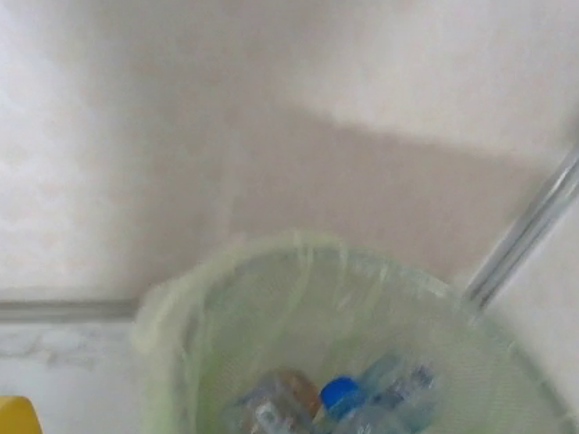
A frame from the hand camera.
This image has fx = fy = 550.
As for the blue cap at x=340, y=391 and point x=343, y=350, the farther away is point x=343, y=350.
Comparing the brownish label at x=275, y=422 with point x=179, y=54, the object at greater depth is point x=179, y=54.
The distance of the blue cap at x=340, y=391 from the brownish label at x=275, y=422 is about 5.6 centimeters.
